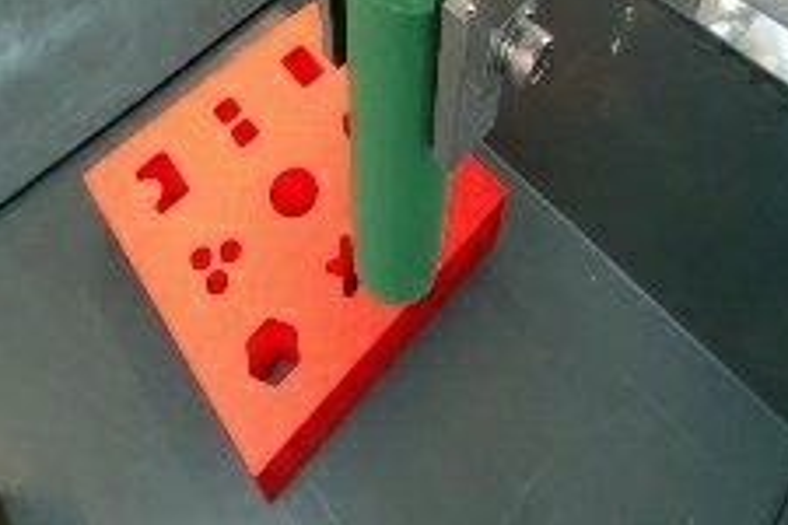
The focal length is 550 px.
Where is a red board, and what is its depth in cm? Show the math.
Pixel: (271, 222)
Edges: (151, 121), (397, 351)
Size in pixels = sqrt((397 - 151)**2 + (351 - 121)**2) = 337 px
Actual size ~ 23.7 cm
Distance = focal length * actual size / size in pixels = 550 * 23.7 / 337 = 38.7 cm
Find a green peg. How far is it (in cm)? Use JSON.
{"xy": [404, 117], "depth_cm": 13.3}
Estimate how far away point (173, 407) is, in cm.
38.2
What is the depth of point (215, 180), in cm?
41.1
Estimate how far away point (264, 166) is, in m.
0.416
